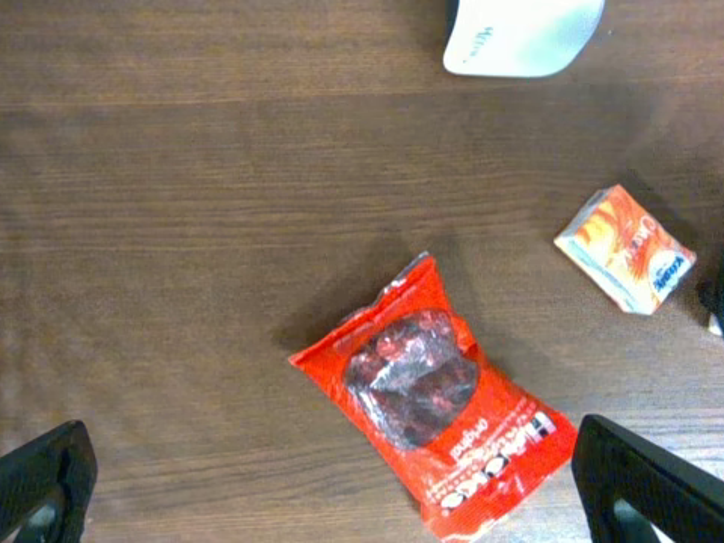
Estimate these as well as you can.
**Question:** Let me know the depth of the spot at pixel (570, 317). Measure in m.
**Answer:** 0.36 metres

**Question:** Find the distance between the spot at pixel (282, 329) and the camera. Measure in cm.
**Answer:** 34 centimetres

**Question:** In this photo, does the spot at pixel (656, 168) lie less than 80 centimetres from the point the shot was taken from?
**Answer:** Yes

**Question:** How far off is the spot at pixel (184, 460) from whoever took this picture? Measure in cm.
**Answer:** 32 centimetres

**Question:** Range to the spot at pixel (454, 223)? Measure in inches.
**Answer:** 14 inches

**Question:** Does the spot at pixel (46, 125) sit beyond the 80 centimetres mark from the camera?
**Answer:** No

